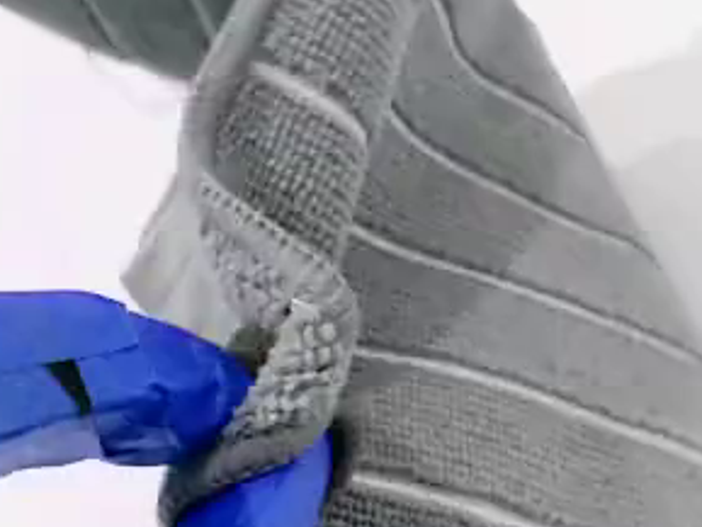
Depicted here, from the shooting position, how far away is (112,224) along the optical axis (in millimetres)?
442

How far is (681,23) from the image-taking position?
24.8 cm

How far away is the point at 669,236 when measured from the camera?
9.49 inches

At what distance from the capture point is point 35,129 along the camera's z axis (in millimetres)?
508

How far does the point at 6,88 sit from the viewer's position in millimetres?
537

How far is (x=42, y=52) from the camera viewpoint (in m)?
0.513

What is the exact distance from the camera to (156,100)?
43.0 centimetres
